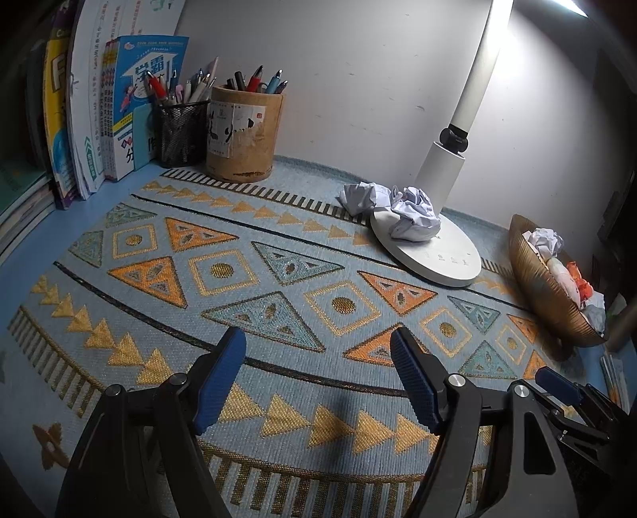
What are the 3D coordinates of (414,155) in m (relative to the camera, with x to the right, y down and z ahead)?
(0.145, -0.162, 0.314)

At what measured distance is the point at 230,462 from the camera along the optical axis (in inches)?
3.59

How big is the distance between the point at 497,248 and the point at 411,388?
0.39 meters

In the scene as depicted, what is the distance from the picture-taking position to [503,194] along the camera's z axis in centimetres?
31.1

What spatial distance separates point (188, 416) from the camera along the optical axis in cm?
5.7

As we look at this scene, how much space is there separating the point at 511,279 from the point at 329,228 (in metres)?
0.29

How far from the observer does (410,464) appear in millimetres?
104

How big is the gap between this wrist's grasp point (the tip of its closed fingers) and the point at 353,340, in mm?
49

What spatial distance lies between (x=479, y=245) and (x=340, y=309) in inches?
11.75

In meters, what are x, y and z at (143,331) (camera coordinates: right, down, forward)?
(-0.115, 0.044, 0.130)

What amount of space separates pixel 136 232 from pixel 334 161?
284 millimetres

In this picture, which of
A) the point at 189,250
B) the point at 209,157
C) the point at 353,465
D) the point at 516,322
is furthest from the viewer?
the point at 209,157

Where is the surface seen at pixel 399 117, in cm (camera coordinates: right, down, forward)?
(11.7, -20.7, 28.3)

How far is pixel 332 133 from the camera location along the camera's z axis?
317mm

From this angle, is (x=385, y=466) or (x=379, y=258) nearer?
(x=385, y=466)

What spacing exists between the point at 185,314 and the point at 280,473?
118 mm

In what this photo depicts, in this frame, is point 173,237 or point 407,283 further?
point 407,283

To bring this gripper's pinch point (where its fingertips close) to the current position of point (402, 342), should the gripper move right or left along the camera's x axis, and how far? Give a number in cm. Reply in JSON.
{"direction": "right", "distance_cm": 3.9}

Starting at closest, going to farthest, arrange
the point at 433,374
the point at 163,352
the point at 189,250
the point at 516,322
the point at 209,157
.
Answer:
the point at 433,374, the point at 163,352, the point at 189,250, the point at 516,322, the point at 209,157

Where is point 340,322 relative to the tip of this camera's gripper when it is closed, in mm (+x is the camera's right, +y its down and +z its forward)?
(18, 7, 46)

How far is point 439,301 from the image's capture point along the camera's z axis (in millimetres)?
217

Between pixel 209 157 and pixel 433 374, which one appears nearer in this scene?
pixel 433 374

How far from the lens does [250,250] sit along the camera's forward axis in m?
0.21

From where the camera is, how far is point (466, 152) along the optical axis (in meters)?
0.29

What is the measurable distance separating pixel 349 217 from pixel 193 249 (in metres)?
0.18

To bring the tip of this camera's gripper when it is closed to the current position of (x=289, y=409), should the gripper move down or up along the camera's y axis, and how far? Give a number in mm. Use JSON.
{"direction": "down", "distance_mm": 48}

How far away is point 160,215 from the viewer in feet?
0.71
